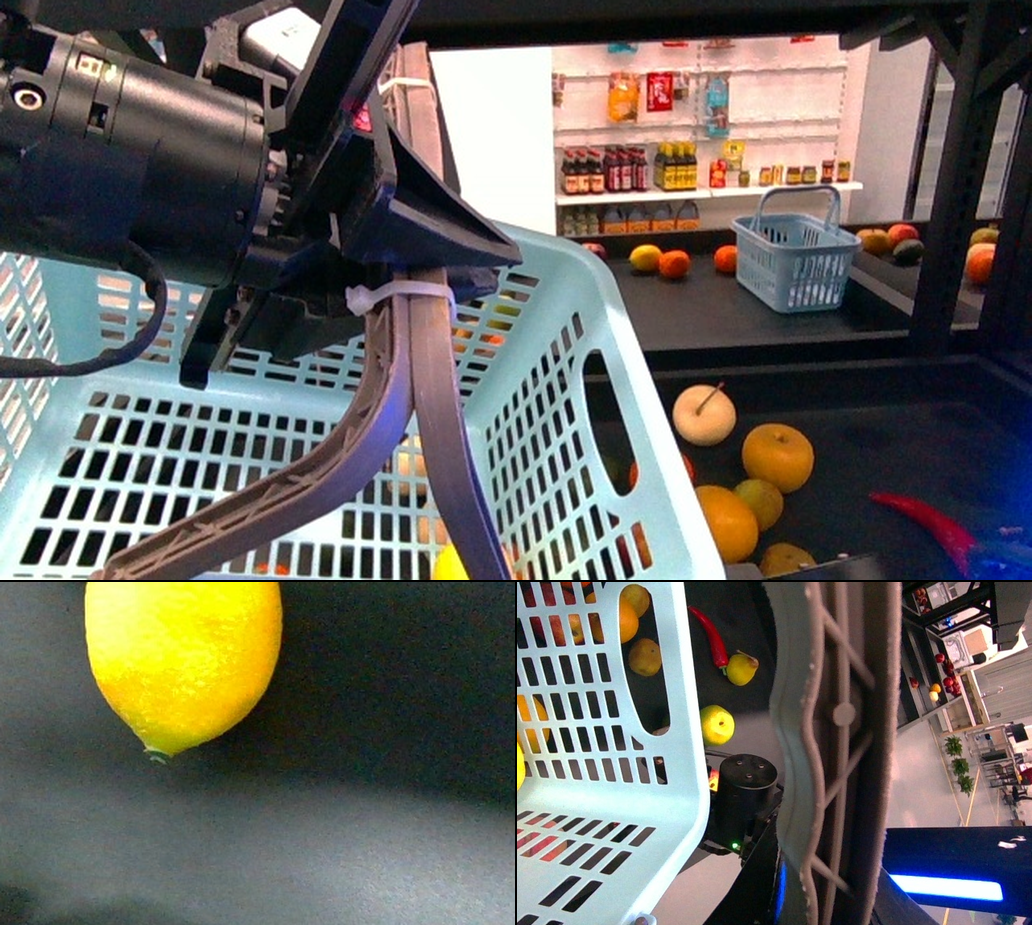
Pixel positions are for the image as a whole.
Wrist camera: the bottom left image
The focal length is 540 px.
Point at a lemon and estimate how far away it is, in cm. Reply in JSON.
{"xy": [183, 620], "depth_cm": 15.5}
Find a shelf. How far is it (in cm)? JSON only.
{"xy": [444, 837], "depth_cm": 19.4}
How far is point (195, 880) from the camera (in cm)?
20.9
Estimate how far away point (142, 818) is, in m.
0.218
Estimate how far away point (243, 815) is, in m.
0.211
